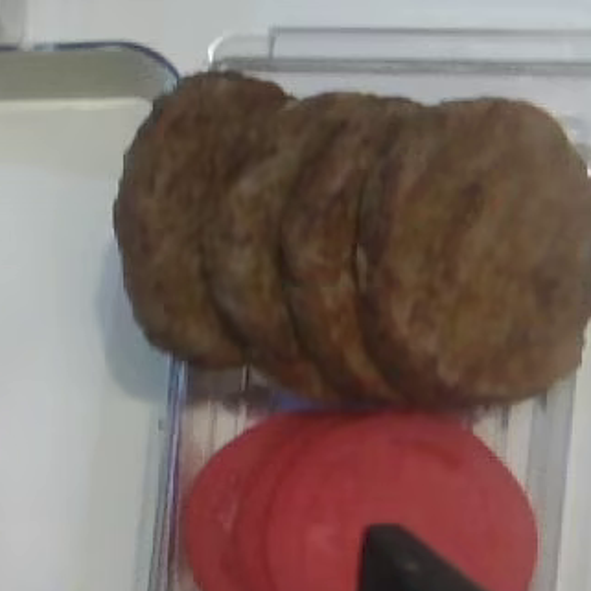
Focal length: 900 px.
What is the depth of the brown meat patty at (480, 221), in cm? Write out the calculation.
Physical size ≈ 8.8 cm
Endpoints: (480, 100), (480, 404)
Size in pixels = 404 − 100 = 304 px
Depth = focal length × physical size / size in pixels = 900 × 8.8 / 304 = 26.1 cm
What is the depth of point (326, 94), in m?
0.27
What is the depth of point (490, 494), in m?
0.28
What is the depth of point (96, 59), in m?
0.32
